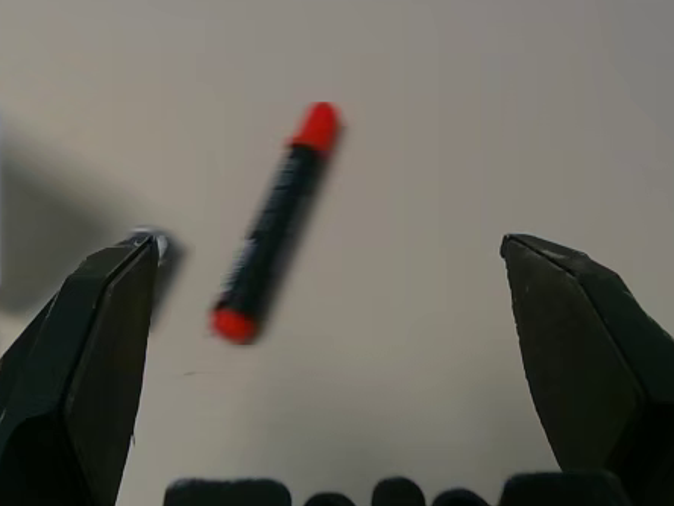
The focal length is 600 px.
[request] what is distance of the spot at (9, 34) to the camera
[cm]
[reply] 30.4 centimeters
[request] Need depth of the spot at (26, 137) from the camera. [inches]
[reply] 10.6 inches
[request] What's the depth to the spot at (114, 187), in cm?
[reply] 26.0 centimeters
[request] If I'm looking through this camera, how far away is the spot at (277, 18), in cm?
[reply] 33.1 centimeters
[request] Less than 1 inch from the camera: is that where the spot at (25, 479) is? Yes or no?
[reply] no
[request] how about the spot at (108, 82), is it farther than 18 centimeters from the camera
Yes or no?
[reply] yes
